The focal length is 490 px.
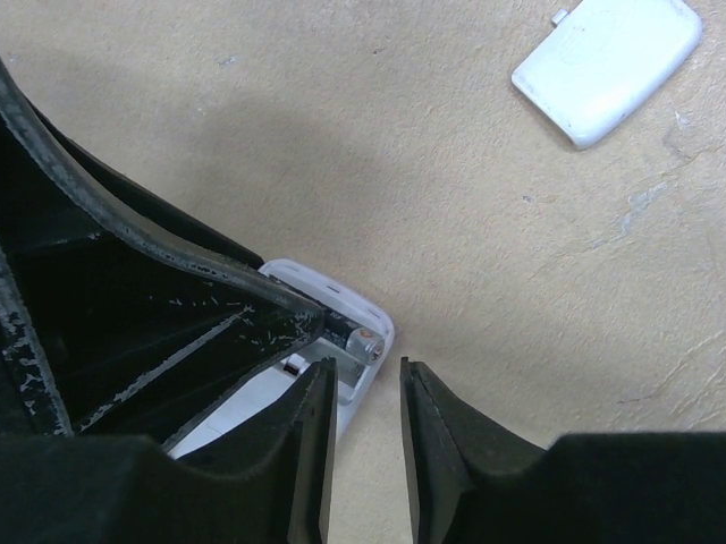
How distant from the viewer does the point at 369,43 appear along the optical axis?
0.557 feet

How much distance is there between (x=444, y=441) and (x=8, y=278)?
0.244 ft

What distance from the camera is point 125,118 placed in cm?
19.1

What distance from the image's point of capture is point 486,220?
170 millimetres

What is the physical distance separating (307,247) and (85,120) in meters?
0.102

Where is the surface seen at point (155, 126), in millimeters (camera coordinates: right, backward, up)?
(-79, -189, 55)

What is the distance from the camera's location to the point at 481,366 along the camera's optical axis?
0.584ft

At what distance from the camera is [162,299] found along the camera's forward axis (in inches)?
4.53

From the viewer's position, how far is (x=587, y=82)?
15.3cm

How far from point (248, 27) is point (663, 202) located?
154mm

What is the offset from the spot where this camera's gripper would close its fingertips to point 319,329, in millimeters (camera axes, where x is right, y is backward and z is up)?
(-16, -12, 10)

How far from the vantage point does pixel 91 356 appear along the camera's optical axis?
0.356ft

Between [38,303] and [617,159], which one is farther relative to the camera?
[617,159]

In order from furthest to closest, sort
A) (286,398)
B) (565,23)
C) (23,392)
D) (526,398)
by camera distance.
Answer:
1. (526,398)
2. (565,23)
3. (286,398)
4. (23,392)

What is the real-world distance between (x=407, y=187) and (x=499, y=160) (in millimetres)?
33

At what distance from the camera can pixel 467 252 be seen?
0.173 m

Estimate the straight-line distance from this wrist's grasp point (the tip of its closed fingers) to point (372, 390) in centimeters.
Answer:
4.3

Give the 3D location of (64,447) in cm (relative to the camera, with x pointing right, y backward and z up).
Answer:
(-2.1, -3.5, -1.2)

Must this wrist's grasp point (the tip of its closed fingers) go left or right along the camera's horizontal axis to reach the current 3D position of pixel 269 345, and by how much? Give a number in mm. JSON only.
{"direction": "left", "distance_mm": 29}

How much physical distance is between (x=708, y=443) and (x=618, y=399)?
0.509ft

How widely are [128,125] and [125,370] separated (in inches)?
4.62

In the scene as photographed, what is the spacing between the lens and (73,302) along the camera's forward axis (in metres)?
0.100

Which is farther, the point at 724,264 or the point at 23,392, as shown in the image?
the point at 724,264

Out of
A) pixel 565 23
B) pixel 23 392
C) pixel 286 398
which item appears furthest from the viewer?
pixel 565 23

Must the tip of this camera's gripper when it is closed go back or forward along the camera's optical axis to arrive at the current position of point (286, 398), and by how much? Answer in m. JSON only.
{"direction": "back", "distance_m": 0.040}

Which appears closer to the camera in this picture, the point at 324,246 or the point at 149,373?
the point at 149,373

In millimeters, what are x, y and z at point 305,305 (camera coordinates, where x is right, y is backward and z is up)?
(-17, -149, -10)
